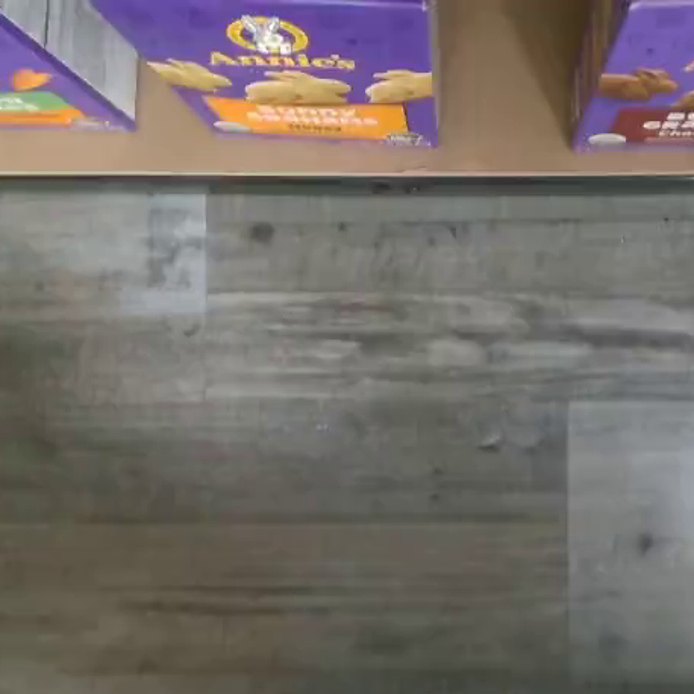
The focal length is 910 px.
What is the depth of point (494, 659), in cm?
61.5
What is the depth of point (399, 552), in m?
0.619
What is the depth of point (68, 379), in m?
0.630
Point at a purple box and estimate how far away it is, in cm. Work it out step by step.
Pixel: (328, 68)
Edge pixels: (158, 72), (434, 72)
Size in the image = 434 - 158 = 276 px
True size ≈ 13.4 cm
Distance = focal length × true size / size in the image = 910 × 13.4 / 276 = 44.2 cm
